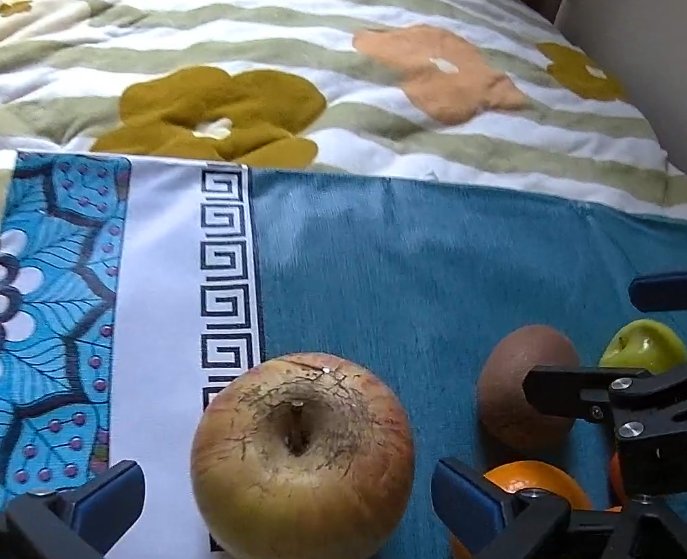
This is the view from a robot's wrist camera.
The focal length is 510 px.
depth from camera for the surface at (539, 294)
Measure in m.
0.283 m.
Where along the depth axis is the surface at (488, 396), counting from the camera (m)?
0.211 m.
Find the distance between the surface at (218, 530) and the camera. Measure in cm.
12.8 cm.
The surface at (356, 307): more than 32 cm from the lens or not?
No.
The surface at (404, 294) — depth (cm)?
25.7 cm.
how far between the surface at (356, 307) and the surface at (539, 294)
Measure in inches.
4.5 in.
